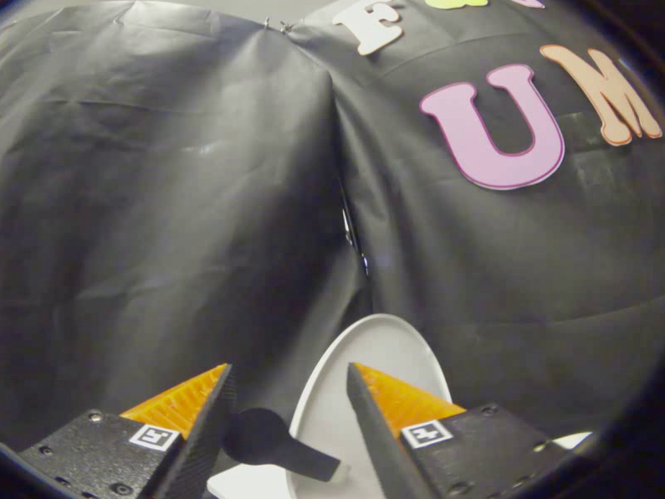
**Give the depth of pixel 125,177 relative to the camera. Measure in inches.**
11.0 in

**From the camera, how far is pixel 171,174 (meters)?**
0.342 m

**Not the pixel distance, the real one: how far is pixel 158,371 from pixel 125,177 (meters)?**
0.296 m

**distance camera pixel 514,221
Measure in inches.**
16.9 in

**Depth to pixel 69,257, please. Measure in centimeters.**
19.4 cm

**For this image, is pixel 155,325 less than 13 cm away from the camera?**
no

